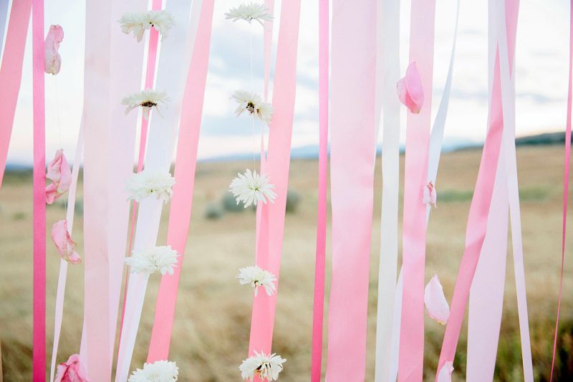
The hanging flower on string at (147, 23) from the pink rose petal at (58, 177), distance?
0.176 meters
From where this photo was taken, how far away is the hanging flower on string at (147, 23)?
I'd say 0.629 meters.
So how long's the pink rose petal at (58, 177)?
It's 0.053 meters long.
